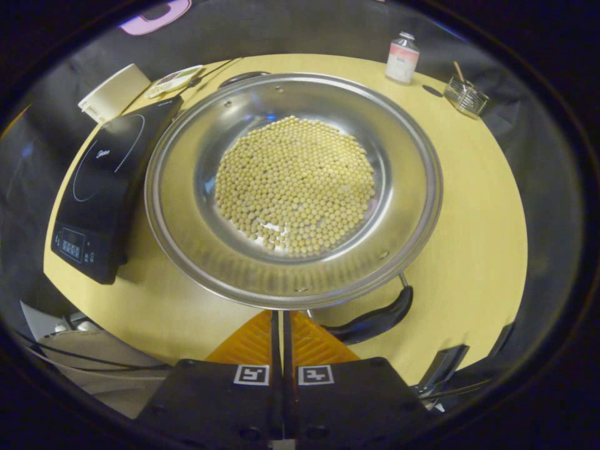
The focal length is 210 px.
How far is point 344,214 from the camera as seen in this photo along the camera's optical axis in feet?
0.671

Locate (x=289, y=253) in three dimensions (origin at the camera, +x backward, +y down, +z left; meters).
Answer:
(-0.194, 0.032, 0.010)

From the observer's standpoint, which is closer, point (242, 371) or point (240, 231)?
point (242, 371)

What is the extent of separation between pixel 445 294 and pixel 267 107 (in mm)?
351

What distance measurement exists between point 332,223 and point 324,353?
144 mm

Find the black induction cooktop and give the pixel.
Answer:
(99,187)

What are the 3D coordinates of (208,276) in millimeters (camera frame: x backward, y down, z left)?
(-138, 45, 70)

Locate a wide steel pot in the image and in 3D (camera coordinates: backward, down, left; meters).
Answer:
[180, 187], at (-0.189, -0.048, 0.131)

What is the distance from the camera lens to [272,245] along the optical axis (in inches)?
7.81

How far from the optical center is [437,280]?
18.7cm

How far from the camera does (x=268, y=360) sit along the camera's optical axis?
7.4cm

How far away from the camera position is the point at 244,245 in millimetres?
196

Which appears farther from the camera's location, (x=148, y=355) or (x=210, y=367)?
(x=148, y=355)

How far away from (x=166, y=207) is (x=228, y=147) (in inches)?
4.90

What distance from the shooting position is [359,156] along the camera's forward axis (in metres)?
0.225

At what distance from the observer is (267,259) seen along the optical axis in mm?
188

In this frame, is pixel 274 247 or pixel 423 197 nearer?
pixel 423 197

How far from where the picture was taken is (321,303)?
12.9 cm

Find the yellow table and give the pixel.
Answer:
[474,250]

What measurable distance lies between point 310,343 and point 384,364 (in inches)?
1.76
